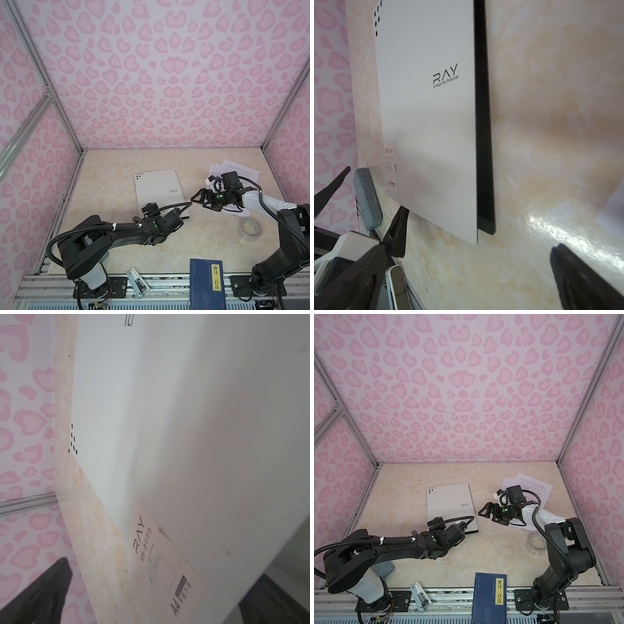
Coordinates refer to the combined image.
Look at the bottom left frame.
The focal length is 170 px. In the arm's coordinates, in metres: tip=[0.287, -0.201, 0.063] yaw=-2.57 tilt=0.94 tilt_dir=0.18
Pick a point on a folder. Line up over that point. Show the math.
Folder: at (178, 435)
Where the gripper would land: (183, 550)
Offset right in the image ≈ -0.005 m
Offset up in the image ≈ 0.068 m
Image right, in the arm's axes = (cos(yaw), sin(yaw)) = (cos(-2.57), sin(-2.57)) = (-0.841, -0.541)
Image up, in the arm's axes = (-sin(yaw), cos(yaw)) = (0.541, -0.841)
Move = offset right · image right + offset up · image up = -0.005 · (-0.841, -0.541) + 0.068 · (0.541, -0.841) = (0.041, -0.054) m
Goal = tip + move = (0.287, -0.201) + (0.041, -0.054) = (0.328, -0.255) m
Distance to move = √(0.041² + (-0.054)²) = 0.068 m
Lined up to begin with (within 0.02 m)? 0.068 ≥ 0.02, so no
